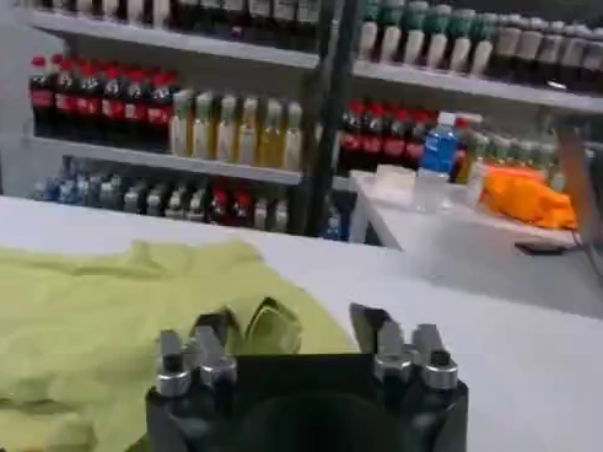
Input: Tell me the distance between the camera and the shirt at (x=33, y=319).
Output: 332 mm or so.
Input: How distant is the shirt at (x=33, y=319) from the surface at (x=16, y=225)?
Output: Close to 232 mm.
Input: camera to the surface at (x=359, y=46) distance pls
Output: Roughly 1167 mm.
